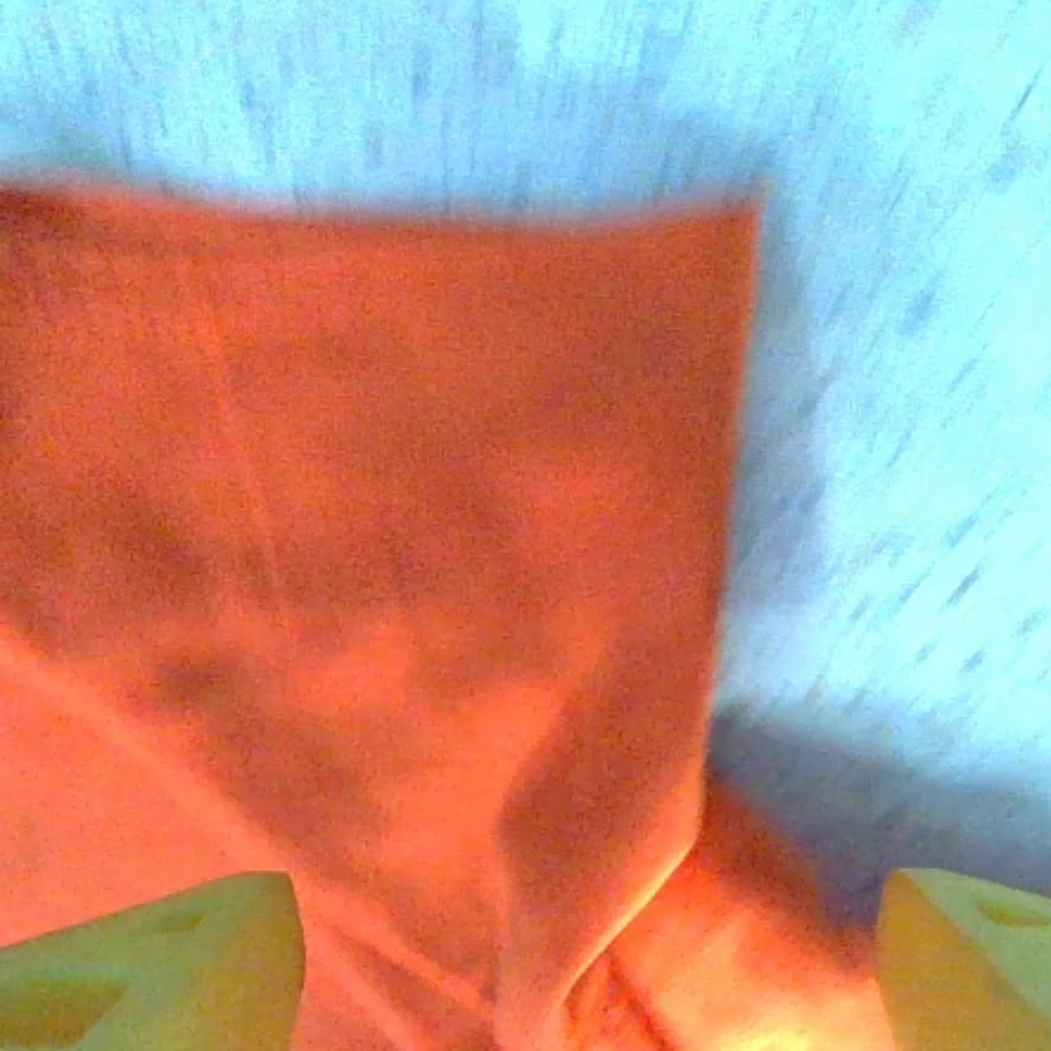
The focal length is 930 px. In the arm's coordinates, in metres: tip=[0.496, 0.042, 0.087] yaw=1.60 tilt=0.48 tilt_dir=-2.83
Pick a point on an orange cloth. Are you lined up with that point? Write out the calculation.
Orange cloth: pixel (319, 523)
Where the gripper would land: (628, 807)
Error right in the picture ≈ -0.056 m
Error up in the picture ≈ 0.045 m
Picture right, in the arm's axes = (cos(yaw), sin(yaw)) = (cos(1.60), sin(1.60)) = (-0.029, 1.000)
Picture up, in the arm's axes = (-sin(yaw), cos(yaw)) = (-1.000, -0.029)
Move = error right × picture right + error up × picture up = -0.056 × (-0.029, 1.000) + 0.045 × (-1.000, -0.029) = (-0.043, -0.057) m
Goal = tip + move = (0.496, 0.042) + (-0.043, -0.057) = (0.453, -0.015) m
Distance to move = √((-0.043)² + (-0.057)²) = 0.071 m
Lined up (within 0.02 m)? 0.071 ≥ 0.02, so no
